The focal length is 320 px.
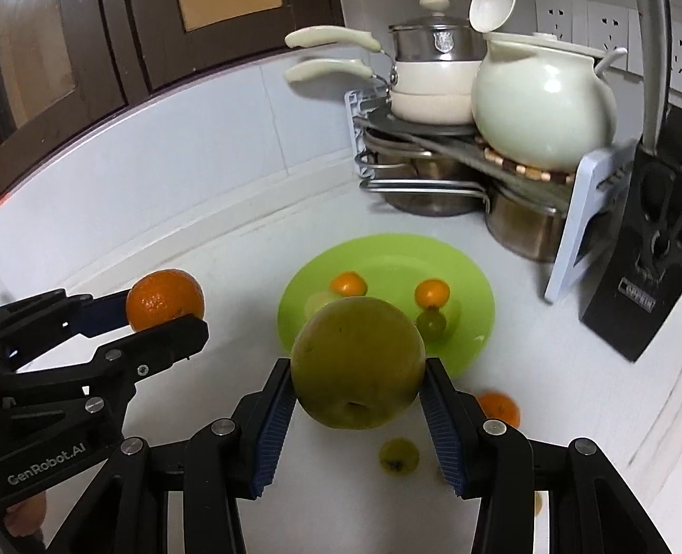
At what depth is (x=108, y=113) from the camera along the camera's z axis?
376 millimetres

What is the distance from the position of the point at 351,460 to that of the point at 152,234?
452 millimetres

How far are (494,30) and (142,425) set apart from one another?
58.2cm

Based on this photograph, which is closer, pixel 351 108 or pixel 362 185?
pixel 362 185

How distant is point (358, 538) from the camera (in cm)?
17.7

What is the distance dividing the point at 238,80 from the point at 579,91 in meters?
0.44

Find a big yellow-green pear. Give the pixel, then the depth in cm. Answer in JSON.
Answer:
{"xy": [359, 369], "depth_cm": 9.4}

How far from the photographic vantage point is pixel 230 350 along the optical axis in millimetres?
331

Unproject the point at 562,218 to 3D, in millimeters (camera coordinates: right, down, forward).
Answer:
(237, -63, 286)

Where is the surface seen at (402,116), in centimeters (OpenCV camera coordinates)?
(8.1, -21.8, 39.3)

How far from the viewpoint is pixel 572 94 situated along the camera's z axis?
18.2 cm

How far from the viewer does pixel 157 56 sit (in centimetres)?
36.3

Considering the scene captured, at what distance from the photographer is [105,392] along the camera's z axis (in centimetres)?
8.2

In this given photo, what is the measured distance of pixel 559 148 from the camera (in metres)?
0.22

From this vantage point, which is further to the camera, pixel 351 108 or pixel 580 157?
pixel 351 108

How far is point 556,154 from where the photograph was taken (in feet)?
0.73

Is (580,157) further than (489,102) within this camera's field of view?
No

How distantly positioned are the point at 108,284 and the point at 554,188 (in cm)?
64.0
